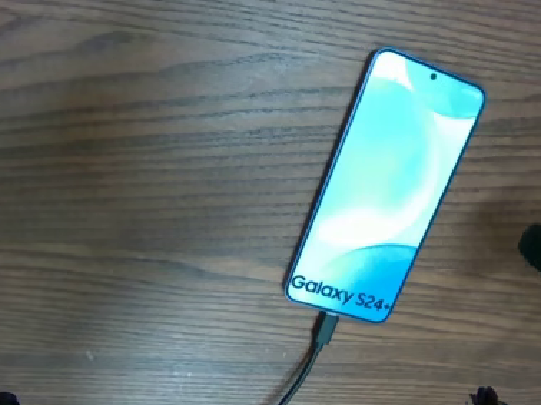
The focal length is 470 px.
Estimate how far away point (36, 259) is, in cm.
27.8
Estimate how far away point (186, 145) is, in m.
0.270
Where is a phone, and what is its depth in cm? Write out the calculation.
Location: (417, 109)
Opposite edges: (329, 310), (433, 67)
Span in the image = sqrt((433 - 329)**2 + (310 - 67)**2) = 264 px
Actual span ~ 16.1 cm
Distance from the camera = focal length * actual span / span in the image = 470 * 16.1 / 264 = 28.7 cm
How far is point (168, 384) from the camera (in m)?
0.317
